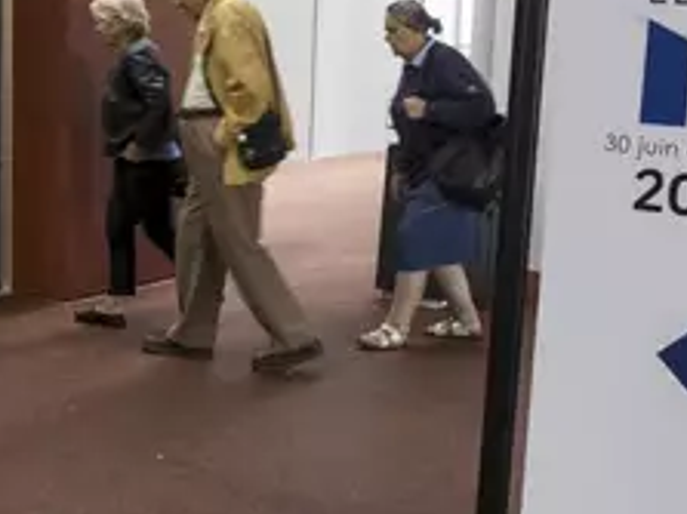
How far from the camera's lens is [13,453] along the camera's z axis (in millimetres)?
4427

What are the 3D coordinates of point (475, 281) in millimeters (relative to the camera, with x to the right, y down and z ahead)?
(605, 114, 6968)

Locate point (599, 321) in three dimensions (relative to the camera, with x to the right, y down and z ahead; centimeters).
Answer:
(39, 10, 233)

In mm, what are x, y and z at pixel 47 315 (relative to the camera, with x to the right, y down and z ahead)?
(-1303, 259, 6412)

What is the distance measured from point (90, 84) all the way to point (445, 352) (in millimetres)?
1998

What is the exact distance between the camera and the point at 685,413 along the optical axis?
229 cm

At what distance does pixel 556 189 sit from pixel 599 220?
8cm

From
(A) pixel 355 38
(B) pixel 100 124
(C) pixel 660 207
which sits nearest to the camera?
(C) pixel 660 207

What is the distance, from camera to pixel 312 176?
39.5 feet

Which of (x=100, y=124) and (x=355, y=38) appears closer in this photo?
(x=100, y=124)

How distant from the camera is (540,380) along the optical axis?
7.82 ft

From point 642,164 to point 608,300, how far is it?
0.71 ft

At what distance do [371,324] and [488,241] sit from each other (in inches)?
28.9

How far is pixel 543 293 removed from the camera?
2348 mm

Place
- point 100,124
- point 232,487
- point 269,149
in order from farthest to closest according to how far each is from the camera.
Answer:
point 100,124
point 269,149
point 232,487

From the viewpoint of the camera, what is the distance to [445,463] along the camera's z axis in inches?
182

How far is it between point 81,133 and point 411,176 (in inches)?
63.4

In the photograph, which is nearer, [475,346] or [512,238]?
[512,238]

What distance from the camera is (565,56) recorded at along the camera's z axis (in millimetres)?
2288

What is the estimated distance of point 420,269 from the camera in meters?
6.07

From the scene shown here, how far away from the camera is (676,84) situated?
2217 mm

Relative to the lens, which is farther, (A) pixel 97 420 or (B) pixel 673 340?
(A) pixel 97 420

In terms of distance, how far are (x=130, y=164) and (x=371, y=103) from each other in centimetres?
811
